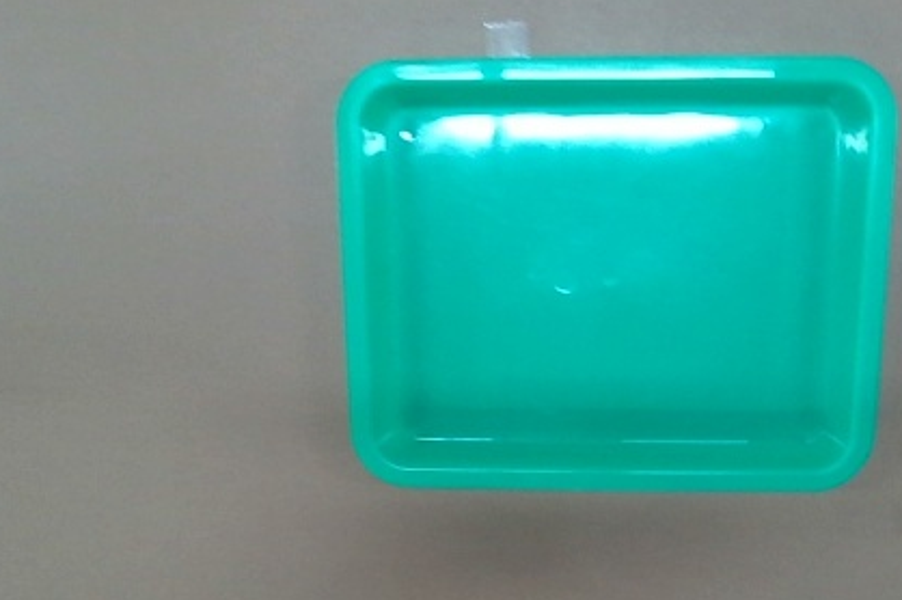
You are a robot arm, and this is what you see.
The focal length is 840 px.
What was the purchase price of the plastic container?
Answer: The photo cannot show its price.
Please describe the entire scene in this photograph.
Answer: An empty, glossy green plastic tray with rounded corners rests on a plain greyish-brown surface, towards the right of the view. Bright reflections appear along its upper rim and on its inner base. A small piece of clear material, resembling tape, is visible just beyond its upper edge.
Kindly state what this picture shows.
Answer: The picture shows an empty, shiny green rectangular tray on a plain greyish-brown surface.
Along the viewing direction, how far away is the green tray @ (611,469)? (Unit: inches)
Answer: 21.3
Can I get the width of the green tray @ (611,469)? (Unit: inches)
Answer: 13.0
